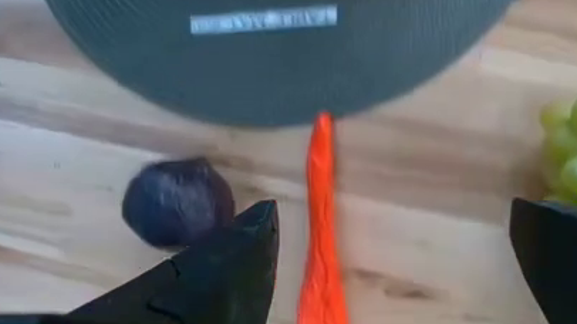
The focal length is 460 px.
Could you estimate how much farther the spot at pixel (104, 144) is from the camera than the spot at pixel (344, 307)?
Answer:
2 in
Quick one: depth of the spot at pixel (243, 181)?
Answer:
12 in
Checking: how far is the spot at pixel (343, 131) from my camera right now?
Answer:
11 in
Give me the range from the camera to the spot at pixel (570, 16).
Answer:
10 in
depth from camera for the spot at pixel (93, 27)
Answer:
13 in
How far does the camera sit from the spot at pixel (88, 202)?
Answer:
13 in
